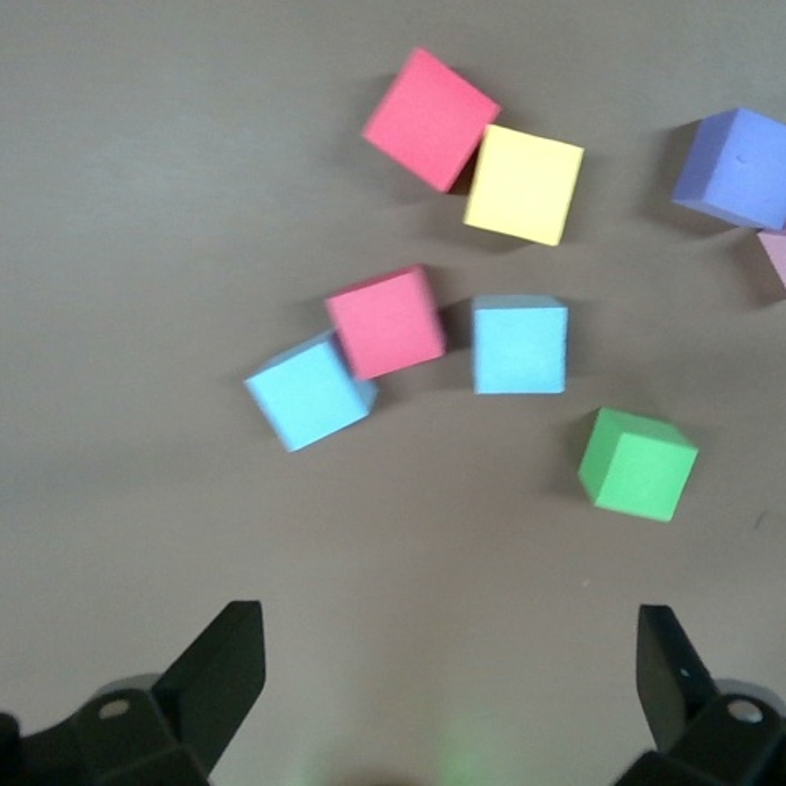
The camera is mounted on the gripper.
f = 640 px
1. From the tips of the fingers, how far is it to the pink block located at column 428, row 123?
approximately 324 millimeters
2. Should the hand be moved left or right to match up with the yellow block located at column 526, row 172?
right
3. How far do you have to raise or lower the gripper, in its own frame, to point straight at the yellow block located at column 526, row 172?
185 millimeters up
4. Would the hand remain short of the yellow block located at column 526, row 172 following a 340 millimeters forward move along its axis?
no
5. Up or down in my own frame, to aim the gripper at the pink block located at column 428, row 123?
up
